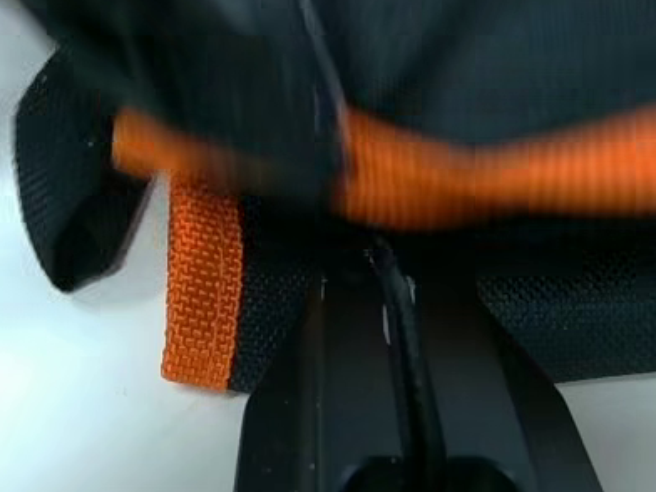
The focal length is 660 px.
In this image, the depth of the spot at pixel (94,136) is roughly 10.1 centimeters.
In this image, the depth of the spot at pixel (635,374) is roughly 9.0 centimeters.
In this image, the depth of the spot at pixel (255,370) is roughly 9.3 centimeters.
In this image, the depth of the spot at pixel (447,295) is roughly 8.2 centimeters.
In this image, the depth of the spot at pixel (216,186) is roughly 9.1 centimeters.
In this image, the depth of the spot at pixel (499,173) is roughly 8.2 centimeters.
